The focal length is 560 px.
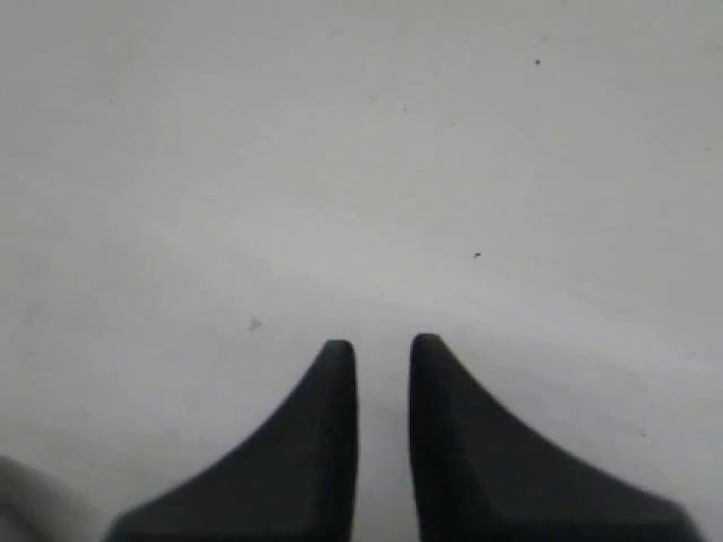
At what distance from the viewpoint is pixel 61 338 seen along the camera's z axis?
21.1 cm

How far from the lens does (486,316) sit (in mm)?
191

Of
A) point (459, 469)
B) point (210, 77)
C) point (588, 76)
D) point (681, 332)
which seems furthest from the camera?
point (210, 77)

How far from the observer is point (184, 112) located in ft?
0.731

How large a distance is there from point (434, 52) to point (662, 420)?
0.150 m

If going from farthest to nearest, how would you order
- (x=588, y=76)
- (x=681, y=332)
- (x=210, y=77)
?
(x=210, y=77)
(x=588, y=76)
(x=681, y=332)

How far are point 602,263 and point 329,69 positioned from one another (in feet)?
0.405

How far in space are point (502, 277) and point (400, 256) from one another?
0.118 ft

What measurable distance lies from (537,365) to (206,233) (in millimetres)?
128

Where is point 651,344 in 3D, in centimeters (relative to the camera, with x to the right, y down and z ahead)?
(9.4, 3.1, 18.3)

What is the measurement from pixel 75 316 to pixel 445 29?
0.178 meters

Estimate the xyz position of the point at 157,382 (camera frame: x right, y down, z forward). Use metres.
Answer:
(-0.073, 0.048, 0.202)

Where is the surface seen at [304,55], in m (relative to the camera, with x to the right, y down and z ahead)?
(-0.022, -0.076, 0.220)

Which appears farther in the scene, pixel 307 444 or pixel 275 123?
pixel 275 123

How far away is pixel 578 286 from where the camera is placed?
0.189 metres

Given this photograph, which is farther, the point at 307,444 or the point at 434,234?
the point at 434,234

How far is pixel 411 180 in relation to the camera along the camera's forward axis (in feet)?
0.670

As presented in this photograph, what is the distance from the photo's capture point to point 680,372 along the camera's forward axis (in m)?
0.180

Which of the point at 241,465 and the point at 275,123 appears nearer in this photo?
the point at 241,465

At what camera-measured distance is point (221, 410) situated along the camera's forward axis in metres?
0.197

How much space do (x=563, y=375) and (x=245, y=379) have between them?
10.9 centimetres

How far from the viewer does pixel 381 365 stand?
0.633 ft

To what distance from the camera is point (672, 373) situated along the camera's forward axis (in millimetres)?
180
